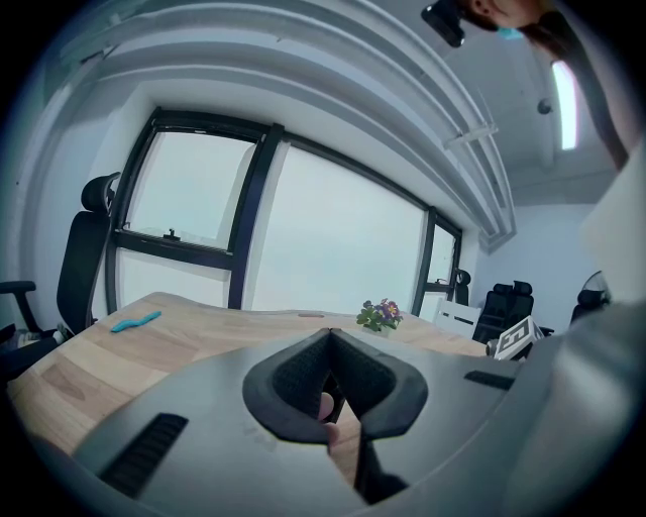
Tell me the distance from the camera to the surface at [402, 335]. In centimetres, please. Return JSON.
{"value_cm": 55.9}

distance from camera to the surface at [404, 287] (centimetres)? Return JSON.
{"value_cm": 141.0}

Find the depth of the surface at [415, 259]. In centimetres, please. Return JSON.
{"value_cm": 144.5}

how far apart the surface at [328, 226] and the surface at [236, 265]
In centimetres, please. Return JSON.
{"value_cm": 63.2}

